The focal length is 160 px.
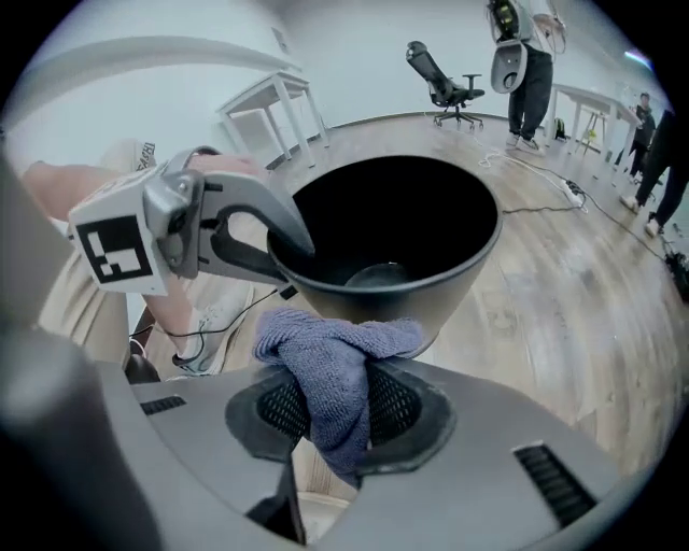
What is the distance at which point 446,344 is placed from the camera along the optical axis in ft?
0.83

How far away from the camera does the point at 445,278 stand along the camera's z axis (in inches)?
3.88

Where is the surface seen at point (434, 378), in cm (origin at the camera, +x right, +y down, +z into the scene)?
(4.3, 4.9, 6.2)

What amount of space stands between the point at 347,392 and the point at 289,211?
13.2cm

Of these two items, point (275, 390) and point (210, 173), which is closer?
point (275, 390)

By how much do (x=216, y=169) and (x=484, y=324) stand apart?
435 millimetres

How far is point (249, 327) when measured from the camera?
397mm

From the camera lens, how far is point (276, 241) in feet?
0.48

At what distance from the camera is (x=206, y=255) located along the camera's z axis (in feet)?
0.41

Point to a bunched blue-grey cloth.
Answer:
(334, 355)

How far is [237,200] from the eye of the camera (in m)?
0.10

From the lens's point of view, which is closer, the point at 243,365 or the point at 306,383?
the point at 306,383

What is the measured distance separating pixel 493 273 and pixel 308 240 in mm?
411

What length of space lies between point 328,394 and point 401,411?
0.04 m

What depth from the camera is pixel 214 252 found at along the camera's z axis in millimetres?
128

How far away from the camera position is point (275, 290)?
45.0cm

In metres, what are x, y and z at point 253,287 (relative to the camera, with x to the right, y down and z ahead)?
(-0.281, 0.045, 0.476)
